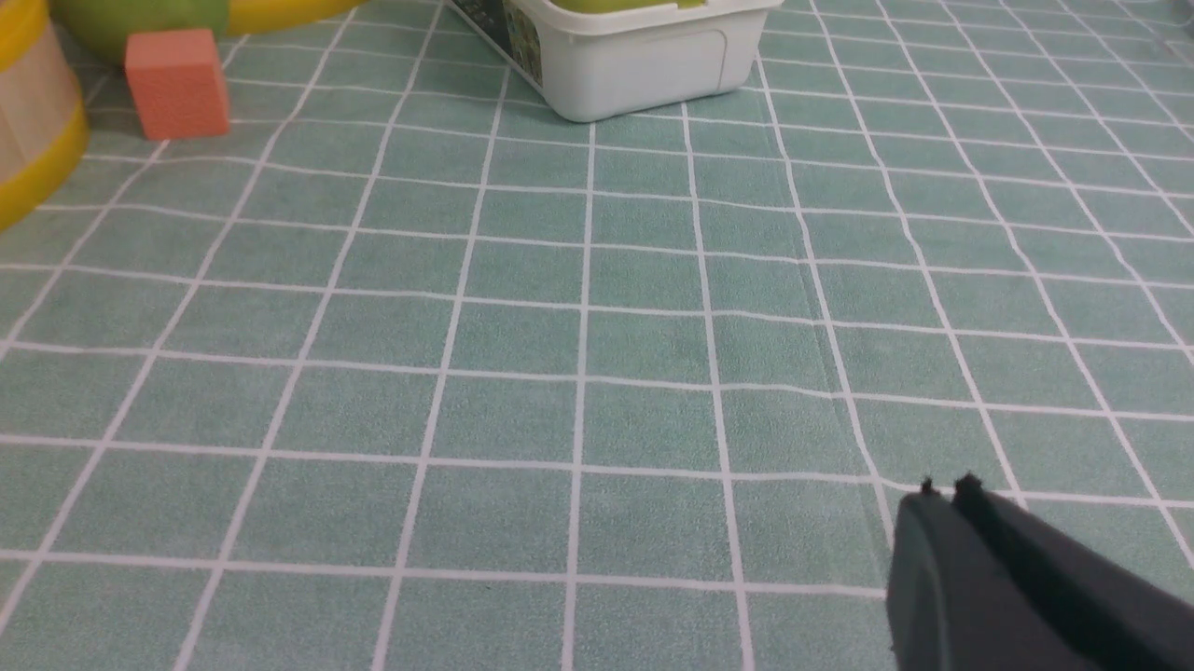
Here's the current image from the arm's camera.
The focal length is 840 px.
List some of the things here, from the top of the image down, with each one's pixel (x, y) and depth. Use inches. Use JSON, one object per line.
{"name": "white plastic container", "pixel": [589, 60], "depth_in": 15.9}
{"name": "orange block", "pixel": [176, 82], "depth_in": 14.5}
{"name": "yellow round object", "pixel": [44, 126], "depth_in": 13.5}
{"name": "yellow curved object", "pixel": [22, 193], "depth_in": 13.2}

